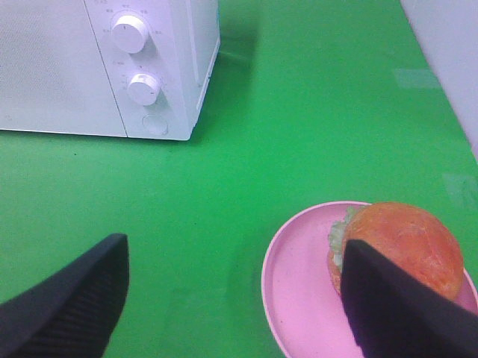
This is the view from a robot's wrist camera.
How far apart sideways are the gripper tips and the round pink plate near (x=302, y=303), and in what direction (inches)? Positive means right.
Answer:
2.7
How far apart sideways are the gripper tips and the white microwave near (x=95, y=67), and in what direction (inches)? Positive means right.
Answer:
-6.6
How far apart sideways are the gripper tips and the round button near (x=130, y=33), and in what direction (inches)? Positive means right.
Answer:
-4.4
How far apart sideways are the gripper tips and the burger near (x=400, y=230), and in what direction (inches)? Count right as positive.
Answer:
5.4
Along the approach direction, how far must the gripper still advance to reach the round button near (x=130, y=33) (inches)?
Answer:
13.0
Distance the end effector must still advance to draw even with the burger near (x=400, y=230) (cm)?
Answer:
16.7
